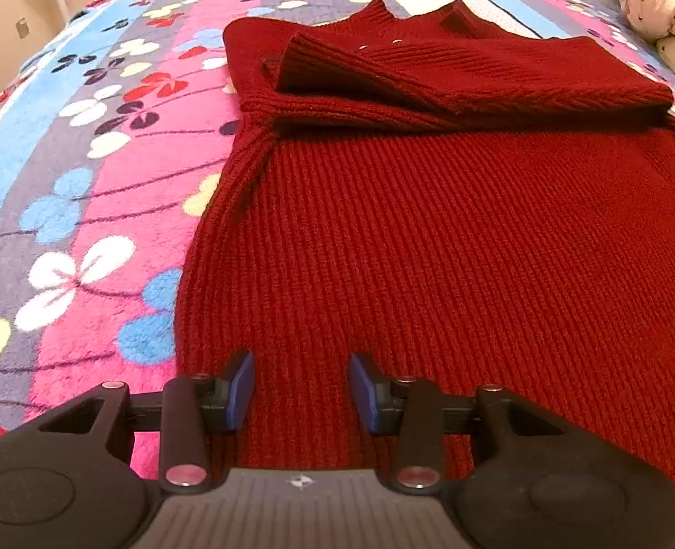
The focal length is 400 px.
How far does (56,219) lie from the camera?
0.721ft

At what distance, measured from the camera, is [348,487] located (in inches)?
2.33

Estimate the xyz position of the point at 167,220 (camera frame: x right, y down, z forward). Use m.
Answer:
(-0.102, -0.032, 0.221)

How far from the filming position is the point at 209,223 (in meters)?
0.191

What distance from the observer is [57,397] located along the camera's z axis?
0.152m

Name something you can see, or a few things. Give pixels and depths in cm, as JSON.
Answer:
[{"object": "bed", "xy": [49, 175], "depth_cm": 24.7}, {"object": "red sweater", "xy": [473, 240], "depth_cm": 20.4}]

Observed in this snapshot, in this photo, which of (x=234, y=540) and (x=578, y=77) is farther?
(x=578, y=77)

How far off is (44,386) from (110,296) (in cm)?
6.3

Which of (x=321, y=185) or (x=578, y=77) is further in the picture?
(x=578, y=77)

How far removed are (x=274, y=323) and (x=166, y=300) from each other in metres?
0.062

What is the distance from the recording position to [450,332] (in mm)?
174

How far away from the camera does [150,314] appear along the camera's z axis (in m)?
0.183

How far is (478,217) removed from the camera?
0.701 feet

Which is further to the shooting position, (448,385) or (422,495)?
(448,385)

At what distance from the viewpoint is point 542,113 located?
25.9 cm

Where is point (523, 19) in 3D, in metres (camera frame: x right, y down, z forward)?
(0.318, -0.413, 0.496)

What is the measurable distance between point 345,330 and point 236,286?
0.056 m

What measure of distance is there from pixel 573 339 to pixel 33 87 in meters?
0.601
